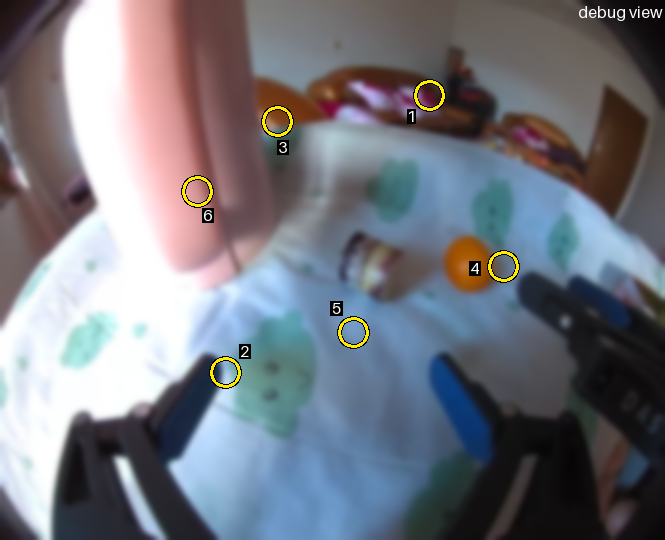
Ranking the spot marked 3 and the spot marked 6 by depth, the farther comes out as the spot marked 3.
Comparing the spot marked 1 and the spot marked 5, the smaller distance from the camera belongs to the spot marked 5.
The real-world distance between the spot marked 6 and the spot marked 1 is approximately 3.321 m.
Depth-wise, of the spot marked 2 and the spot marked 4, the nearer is the spot marked 2.
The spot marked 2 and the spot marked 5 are 0.071 m apart.
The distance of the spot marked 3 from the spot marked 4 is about 0.906 m.
